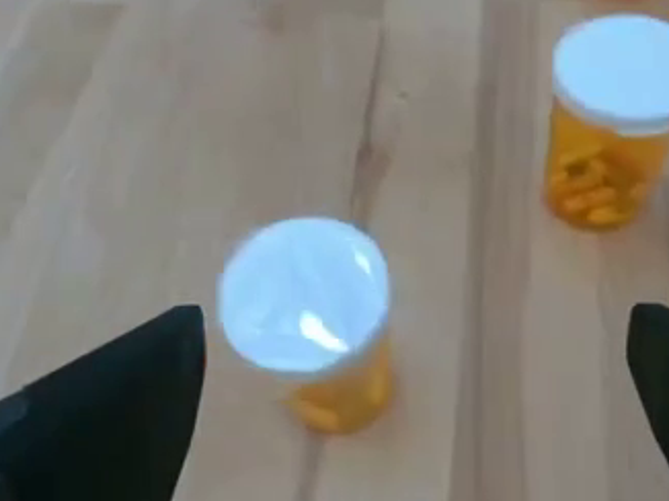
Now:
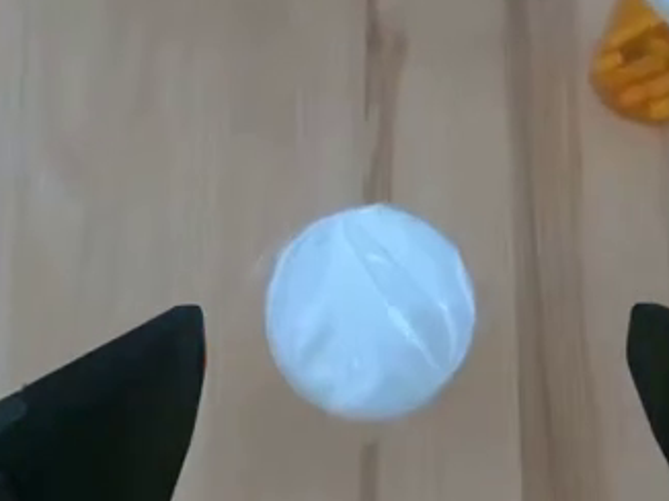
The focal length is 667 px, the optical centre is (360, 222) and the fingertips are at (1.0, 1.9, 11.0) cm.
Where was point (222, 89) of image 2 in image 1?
[235, 179]
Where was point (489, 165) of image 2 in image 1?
[449, 253]
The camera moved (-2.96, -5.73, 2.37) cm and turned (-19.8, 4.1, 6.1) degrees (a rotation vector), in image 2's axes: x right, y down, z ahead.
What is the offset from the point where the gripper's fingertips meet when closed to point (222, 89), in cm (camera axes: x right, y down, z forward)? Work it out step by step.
Match in image 1: (235, 179)
Lens distortion: small
Without the rotation = (235, 179) rotated by (19.8, -4.1, -6.1) degrees = (154, -52)
Parallax in y = -52 - 89 = -141 px
Pixels from centre = -52 - 222 = -274 px
Depth = (focal length * move down - pixels from centre * move ahead) / parallax = (667 * (-5.73) - (-274) * 2.37) / (-141) = (-3821.91 - (-649.38)) / (-141) = -3172.53 / (-141) = 22.5 cm
Right of the camera = (x - centre x) * depth / focal length = (222 - 360) * 22.5 / 667 = -4.7 cm
Down from the camera = (y - centre y) * depth / focal length = (89 - 222) * 22.5 / 667 = -4.5 cm
From the fingertips = (right, down, depth) - fingertips = (-4.7, -4.5, 22.5) - (1.0, 1.9, 11.0) = (-5.7, -6.4, 11.5) cm
If I closed now, would that point be between the fingertips? no
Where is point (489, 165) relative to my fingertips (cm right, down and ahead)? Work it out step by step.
Match in image 1: (449, 253)
Lens distortion: small
Without the rotation = (449, 253) rotated by (19.8, -4.1, -6.1) degrees = (394, 10)
Parallax in y = 10 - 165 = -155 px
Pixels from centre = 10 - 222 = -212 px
Depth = (focal length * move down - pixels from centre * move ahead) / parallax = (667 * (-5.73) - (-212) * 2.37) / (-155) = (-3821.91 - (-502.44)) / (-155) = -3319.47 / (-155) = 21.4 cm
Right of the camera = (x - centre x) * depth / focal length = (489 - 360) * 21.4 / 667 = 4.1 cm
Down from the camera = (y - centre y) * depth / focal length = (165 - 222) * 21.4 / 667 = -1.8 cm
From the fingertips = (right, down, depth) - fingertips = (4.1, -1.8, 21.4) - (1.0, 1.9, 11.0) = (3.1, -3.7, 10.4) cm
If I closed now, would that point be between the fingertips? no
